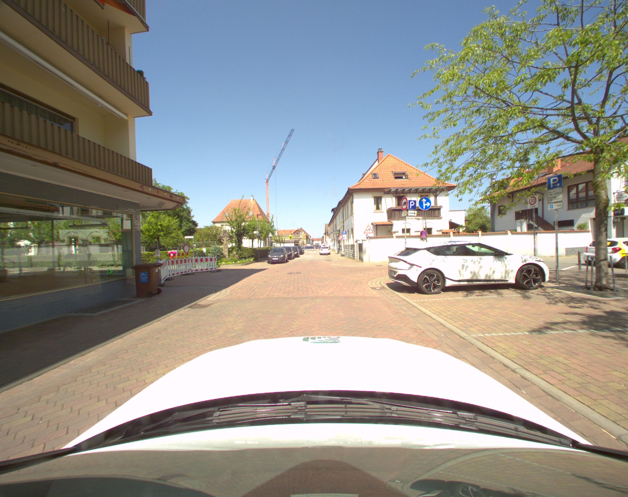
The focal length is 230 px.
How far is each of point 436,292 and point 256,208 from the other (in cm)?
5634

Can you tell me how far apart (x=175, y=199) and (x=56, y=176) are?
285cm

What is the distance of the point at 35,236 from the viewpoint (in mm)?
21240

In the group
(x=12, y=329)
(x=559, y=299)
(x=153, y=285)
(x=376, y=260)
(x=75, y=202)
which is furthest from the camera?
(x=376, y=260)

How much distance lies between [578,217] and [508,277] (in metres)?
22.8

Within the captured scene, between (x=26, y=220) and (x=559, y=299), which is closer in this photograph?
(x=559, y=299)

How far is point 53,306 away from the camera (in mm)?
5456

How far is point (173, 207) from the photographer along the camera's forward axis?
9111 millimetres

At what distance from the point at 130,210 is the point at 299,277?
6.92m

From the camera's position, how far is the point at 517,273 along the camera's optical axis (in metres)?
6.97

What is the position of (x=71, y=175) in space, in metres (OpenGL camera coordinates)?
(-5.22, 1.49, -4.96)

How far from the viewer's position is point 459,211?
4529 centimetres

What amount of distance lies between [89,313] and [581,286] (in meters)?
13.3

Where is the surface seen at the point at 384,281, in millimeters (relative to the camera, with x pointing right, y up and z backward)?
(2723, -1389, -9694)

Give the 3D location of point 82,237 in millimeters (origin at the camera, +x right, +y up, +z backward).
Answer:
(-21278, 890, -21210)

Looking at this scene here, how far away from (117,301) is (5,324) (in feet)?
7.90

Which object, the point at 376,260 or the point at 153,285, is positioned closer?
the point at 153,285

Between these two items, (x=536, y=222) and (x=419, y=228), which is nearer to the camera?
(x=419, y=228)

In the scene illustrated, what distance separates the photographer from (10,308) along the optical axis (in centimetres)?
472

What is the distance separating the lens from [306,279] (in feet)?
35.3

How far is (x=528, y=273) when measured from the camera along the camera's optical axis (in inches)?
273

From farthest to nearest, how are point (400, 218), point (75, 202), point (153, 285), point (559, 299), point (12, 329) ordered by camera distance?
point (400, 218) > point (153, 285) > point (75, 202) > point (559, 299) > point (12, 329)

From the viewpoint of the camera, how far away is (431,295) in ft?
22.2
